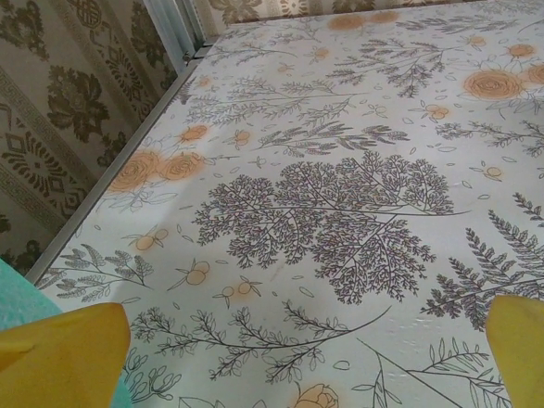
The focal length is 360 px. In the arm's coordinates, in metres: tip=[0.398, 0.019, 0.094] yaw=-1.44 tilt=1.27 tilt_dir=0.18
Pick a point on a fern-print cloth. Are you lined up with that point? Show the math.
Fern-print cloth: pixel (308, 240)
Spot straight below the gripper: (336, 404)
Error right in the image ≈ -0.010 m
Error up in the image ≈ 0.082 m
Image right, in the arm's axes = (cos(yaw), sin(yaw)) = (cos(-1.44), sin(-1.44)) = (0.130, -0.991)
Image up, in the arm's axes = (-sin(yaw), cos(yaw)) = (0.991, 0.130)
Move = error right × image right + error up × image up = -0.010 × (0.130, -0.991) + 0.082 × (0.991, 0.130) = (0.080, 0.021) m
Target = tip + move = (0.398, 0.019) + (0.080, 0.021) = (0.478, 0.040) m
Distance to move = √(0.080² + 0.021²) = 0.083 m
Lined up (within 0.02 m)? 0.083 ≥ 0.02, so no
